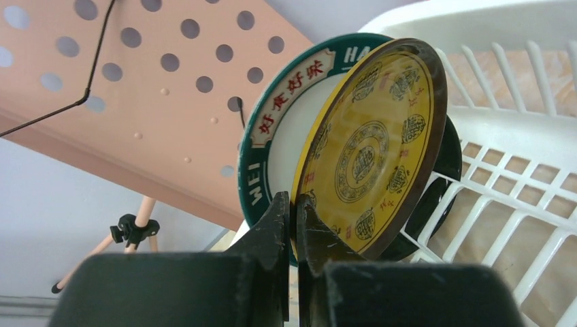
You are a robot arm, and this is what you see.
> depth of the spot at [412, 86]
Roughly 183 mm
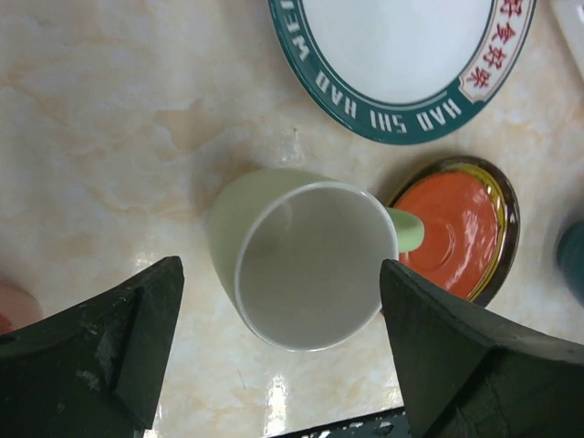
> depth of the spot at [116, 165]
Roughly 226 mm
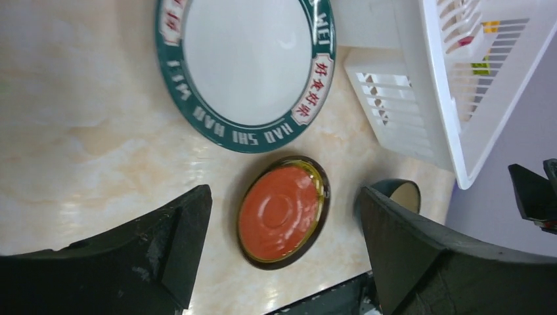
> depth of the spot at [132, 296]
Roughly 74 mm
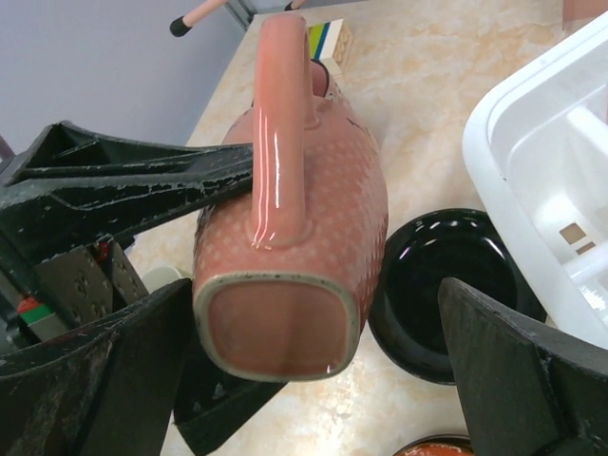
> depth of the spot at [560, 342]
Roughly 85 mm
